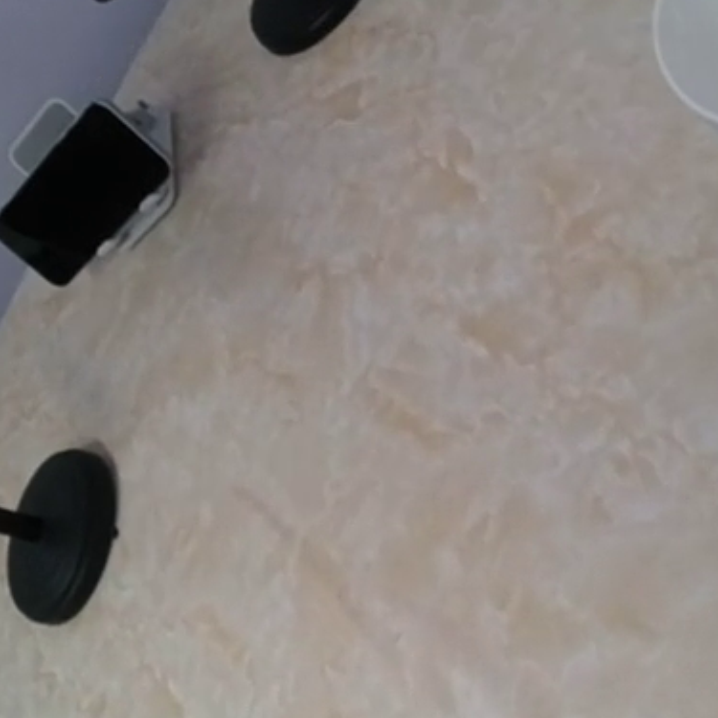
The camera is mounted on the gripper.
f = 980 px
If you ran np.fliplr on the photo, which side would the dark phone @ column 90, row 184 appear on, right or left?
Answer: Right.
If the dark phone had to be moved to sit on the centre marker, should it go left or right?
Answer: Right.
